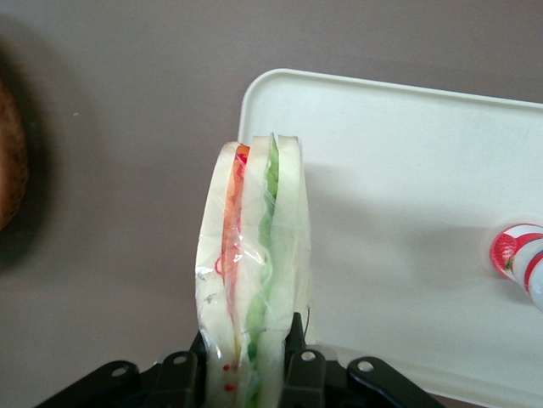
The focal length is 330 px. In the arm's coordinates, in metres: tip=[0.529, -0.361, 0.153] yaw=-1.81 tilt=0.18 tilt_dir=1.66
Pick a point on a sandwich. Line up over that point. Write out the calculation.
Sandwich: at (254, 255)
Where the gripper would land: (249, 314)
Offset right in the image: about 0.008 m
Offset up in the image: about 0.040 m
Image right, in the arm's axes = (cos(yaw), sin(yaw)) = (cos(-1.81), sin(-1.81)) = (-0.237, -0.972)
Image up, in the arm's axes = (-sin(yaw), cos(yaw)) = (0.972, -0.237)
Move = offset right * image right + offset up * image up = 0.008 * (-0.237, -0.972) + 0.040 * (0.972, -0.237) = (0.037, -0.017) m
Goal = tip + move = (0.529, -0.361) + (0.037, -0.017) = (0.566, -0.378) m
Distance to move = sqrt(0.037^2 + (-0.017)^2) = 0.041 m
Lined up before the move (within 0.02 m)? 0.041 >= 0.02, so no
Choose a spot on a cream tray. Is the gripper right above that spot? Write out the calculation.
Cream tray: at (408, 212)
Where the gripper would land: (249, 314)
Offset right in the image: about 0.106 m
Offset up in the image: about 0.021 m
Image right, in the arm's axes = (cos(yaw), sin(yaw)) = (cos(-1.81), sin(-1.81)) = (-0.237, -0.972)
Image up, in the arm's axes = (-sin(yaw), cos(yaw)) = (0.972, -0.237)
Move = offset right * image right + offset up * image up = 0.106 * (-0.237, -0.972) + 0.021 * (0.972, -0.237) = (-0.005, -0.108) m
Goal = tip + move = (0.529, -0.361) + (-0.005, -0.108) = (0.524, -0.469) m
Distance to move = sqrt((-0.005)^2 + (-0.108)^2) = 0.108 m
Lined up (within 0.02 m)? 0.108 >= 0.02, so no
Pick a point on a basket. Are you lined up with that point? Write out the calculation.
Basket: at (8, 162)
Where the gripper would land: (249, 314)
Offset right in the image: about -0.240 m
Offset up in the image: about 0.065 m
Image right, in the arm's axes = (cos(yaw), sin(yaw)) = (cos(-1.81), sin(-1.81)) = (-0.237, -0.972)
Image up, in the arm's axes = (-sin(yaw), cos(yaw)) = (0.972, -0.237)
Move = offset right * image right + offset up * image up = -0.240 * (-0.237, -0.972) + 0.065 * (0.972, -0.237) = (0.120, 0.218) m
Goal = tip + move = (0.529, -0.361) + (0.120, 0.218) = (0.649, -0.143) m
Distance to move = sqrt(0.120^2 + 0.218^2) = 0.249 m
Lined up (within 0.02 m)? 0.249 >= 0.02, so no
